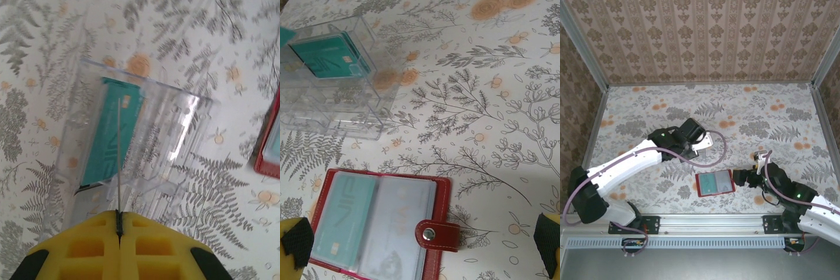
The left-right offset of the red card holder at pixel x=276, y=146 with respect to the end effector is 13.8 cm right.
Relative to the gripper, the teal card at pixel x=104, y=138 is on the left.
For the fingers to line up with the credit card at pixel x=111, y=128, the hand should shift 0.5 cm left.
The axial distance from the jaws to the teal card at pixel x=104, y=138 is 9.7 cm.
The remaining forward travel before the fingers are even with the red card holder at pixel x=276, y=146 is 10.4 cm.
